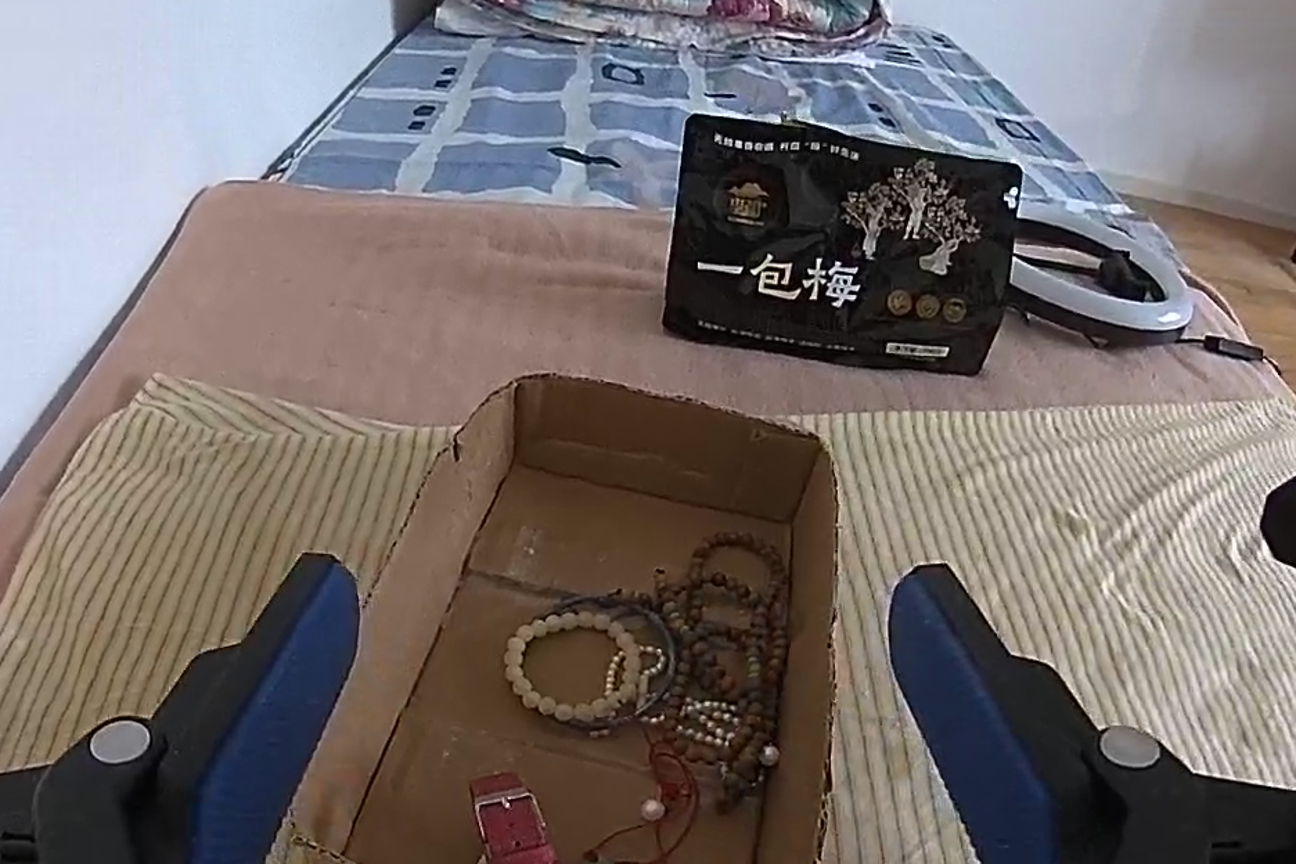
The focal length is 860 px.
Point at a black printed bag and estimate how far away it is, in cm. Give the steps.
Position in the image: (842, 265)
Edge pixels: (824, 359), (857, 138)
Size in pixels = sqrt((857 - 824)**2 + (359 - 138)**2) = 223 px
Physical size ~ 15.0 cm
Distance = focal length * physical size / size in pixels = 860 * 15.0 / 223 = 57.8 cm
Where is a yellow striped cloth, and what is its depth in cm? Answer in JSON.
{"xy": [1071, 528], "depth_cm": 44.8}
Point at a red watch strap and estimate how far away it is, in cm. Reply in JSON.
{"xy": [517, 846], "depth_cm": 23.4}
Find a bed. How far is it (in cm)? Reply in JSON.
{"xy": [364, 292], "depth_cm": 59.0}
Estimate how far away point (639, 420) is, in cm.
42.6
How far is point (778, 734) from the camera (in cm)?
32.4
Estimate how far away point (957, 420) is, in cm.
52.1
